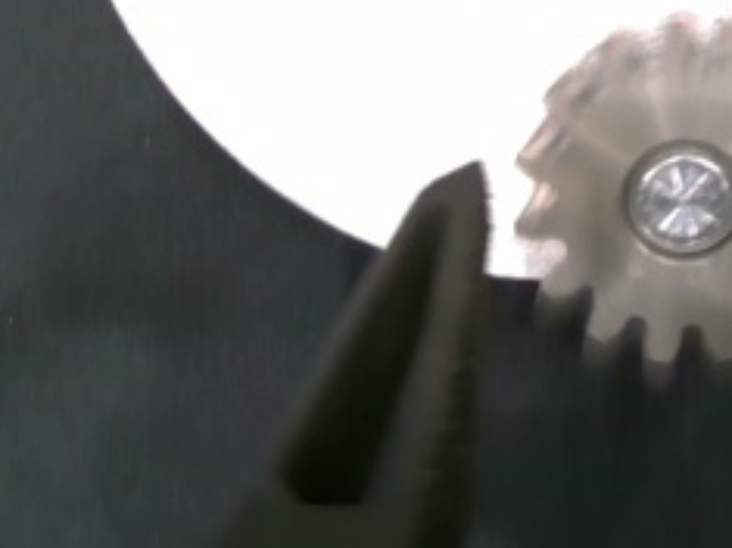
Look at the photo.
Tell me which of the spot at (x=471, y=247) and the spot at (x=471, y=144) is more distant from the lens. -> spot at (x=471, y=144)
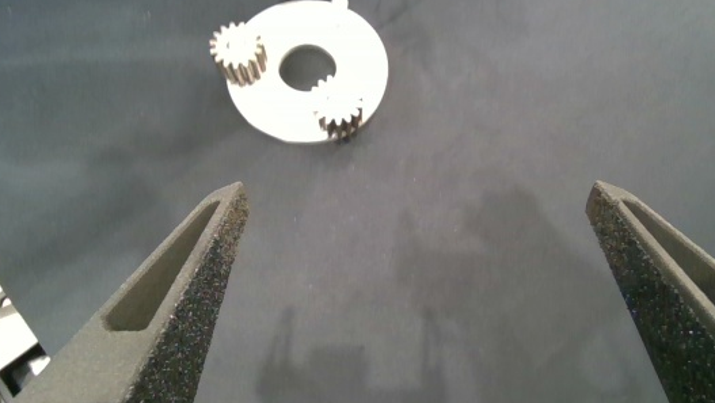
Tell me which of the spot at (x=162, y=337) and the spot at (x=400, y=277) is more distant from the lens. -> spot at (x=400, y=277)
